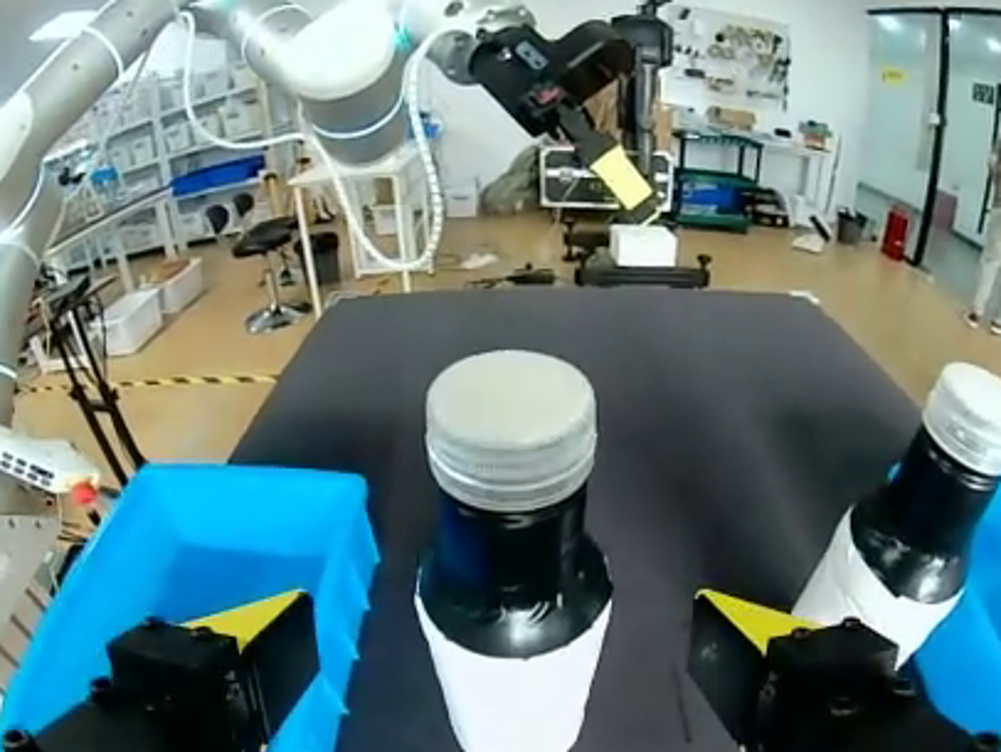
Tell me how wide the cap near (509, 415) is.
3.6 centimeters
